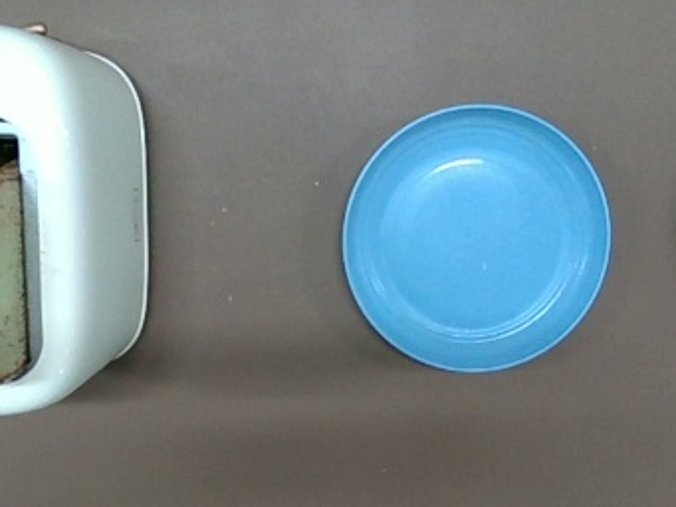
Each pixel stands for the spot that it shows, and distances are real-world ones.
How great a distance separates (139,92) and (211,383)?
0.755 feet

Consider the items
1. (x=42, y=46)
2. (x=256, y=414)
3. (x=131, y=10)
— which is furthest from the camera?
(x=256, y=414)

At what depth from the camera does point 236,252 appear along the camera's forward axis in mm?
592

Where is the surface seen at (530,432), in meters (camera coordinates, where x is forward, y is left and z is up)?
(0.611, -0.154, -0.144)

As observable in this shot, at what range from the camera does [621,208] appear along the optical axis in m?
0.591

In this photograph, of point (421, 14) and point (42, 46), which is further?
point (421, 14)

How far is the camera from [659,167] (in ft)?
1.928

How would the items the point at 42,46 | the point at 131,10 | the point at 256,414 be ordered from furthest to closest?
the point at 256,414, the point at 131,10, the point at 42,46

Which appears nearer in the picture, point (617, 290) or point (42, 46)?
point (42, 46)

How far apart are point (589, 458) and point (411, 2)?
383 millimetres

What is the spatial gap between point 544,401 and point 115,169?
36.9cm

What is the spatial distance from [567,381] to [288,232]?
25.0 cm

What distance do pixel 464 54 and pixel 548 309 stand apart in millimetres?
204

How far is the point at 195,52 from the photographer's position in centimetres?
57.5

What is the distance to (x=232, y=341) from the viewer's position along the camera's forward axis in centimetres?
60.0

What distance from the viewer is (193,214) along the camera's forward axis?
58.9 cm

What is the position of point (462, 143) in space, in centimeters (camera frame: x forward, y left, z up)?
(57.6, -9.3, 8.2)

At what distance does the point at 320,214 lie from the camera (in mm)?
590

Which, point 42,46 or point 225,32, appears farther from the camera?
point 225,32

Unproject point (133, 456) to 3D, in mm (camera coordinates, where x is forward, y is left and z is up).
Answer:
(611, 164, -163)

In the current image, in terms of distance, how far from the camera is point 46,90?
421 mm

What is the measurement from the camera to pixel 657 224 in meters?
0.593

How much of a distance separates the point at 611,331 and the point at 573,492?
13.5 centimetres
